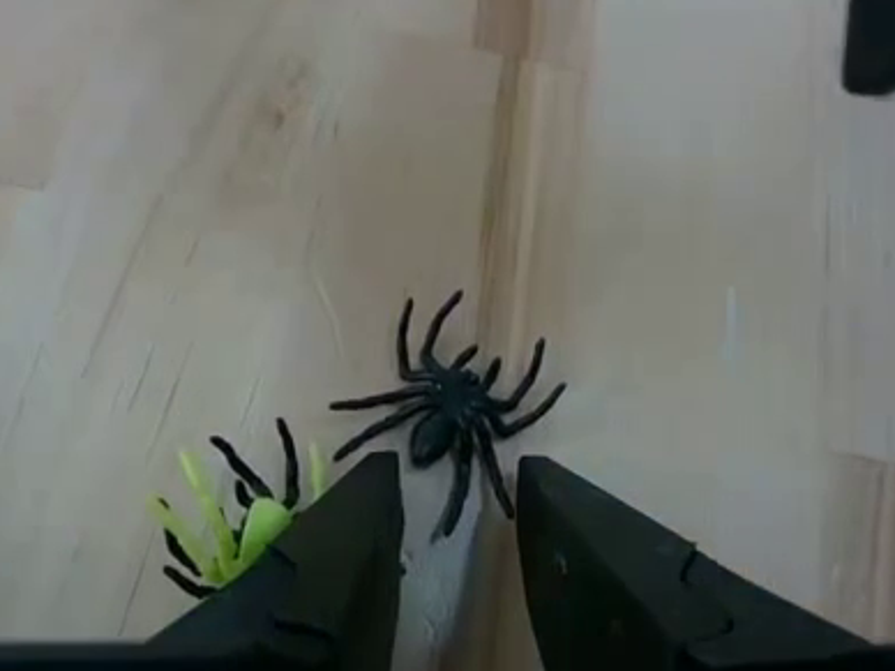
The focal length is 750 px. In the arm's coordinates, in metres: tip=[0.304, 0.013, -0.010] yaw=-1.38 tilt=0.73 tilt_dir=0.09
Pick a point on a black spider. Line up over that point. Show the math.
Black spider: pixel (448, 406)
Spot straight below the gripper: (459, 489)
Error right in the picture: about -0.002 m
Error up in the picture: about 0.013 m
Picture right, in the arm's axes = (cos(yaw), sin(yaw)) = (cos(-1.38), sin(-1.38)) = (0.190, -0.982)
Picture up, in the arm's axes = (-sin(yaw), cos(yaw)) = (0.982, 0.190)
Move = error right * picture right + error up * picture up = -0.002 * (0.190, -0.982) + 0.013 * (0.982, 0.190) = (0.012, 0.004) m
Target = tip + move = (0.304, 0.013) + (0.012, 0.004) = (0.316, 0.017) m
Length of the move = sqrt(0.012^2 + 0.004^2) = 0.013 m
Already lined up (within 0.02 m)? 0.013 < 0.02, so yes
